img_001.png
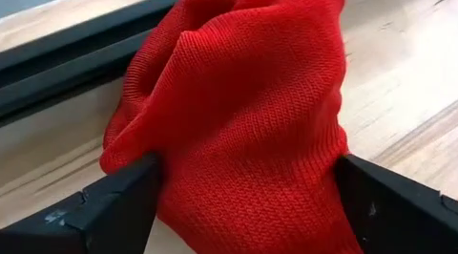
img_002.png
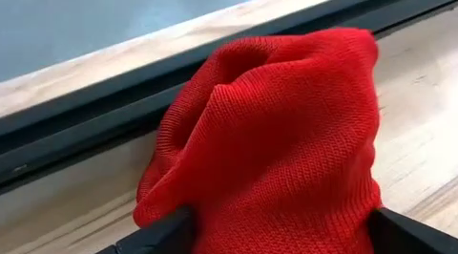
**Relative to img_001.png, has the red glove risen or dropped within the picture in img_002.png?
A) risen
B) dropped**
B) dropped

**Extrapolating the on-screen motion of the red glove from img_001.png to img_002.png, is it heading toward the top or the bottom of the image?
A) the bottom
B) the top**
A) the bottom

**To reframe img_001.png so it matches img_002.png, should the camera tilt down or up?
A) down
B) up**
B) up

